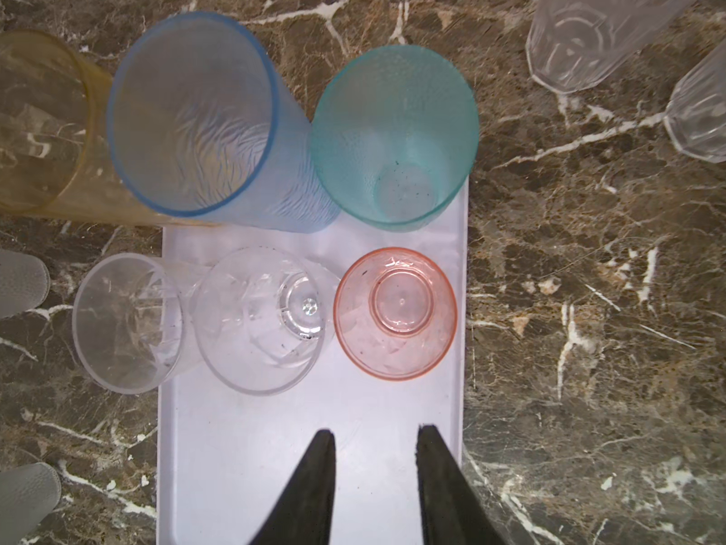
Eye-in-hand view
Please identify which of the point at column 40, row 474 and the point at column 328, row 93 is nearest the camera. point at column 328, row 93
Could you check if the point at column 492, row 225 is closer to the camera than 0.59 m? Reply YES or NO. YES.
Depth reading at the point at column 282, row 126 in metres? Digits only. 0.129
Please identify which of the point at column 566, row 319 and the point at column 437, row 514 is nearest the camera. point at column 437, row 514
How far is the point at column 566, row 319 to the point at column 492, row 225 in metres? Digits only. 0.089
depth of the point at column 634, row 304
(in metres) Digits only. 0.222
